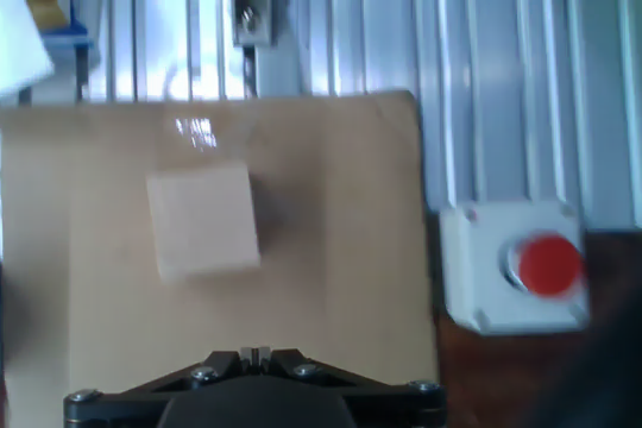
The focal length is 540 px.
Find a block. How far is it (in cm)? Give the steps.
Position in the image: (199, 197)
Edges: (196, 169), (210, 272)
Span in pixels = √((210 − 196)² + (272 − 169)²) = 104 px
Real span ≈ 6.0 cm
Distance from the camera = focal length × real span ÷ span in pixels = 540 × 6.0 ÷ 104 = 31.2 cm
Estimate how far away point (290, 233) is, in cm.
37.1
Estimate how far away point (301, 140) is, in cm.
37.4
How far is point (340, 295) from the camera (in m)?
0.371
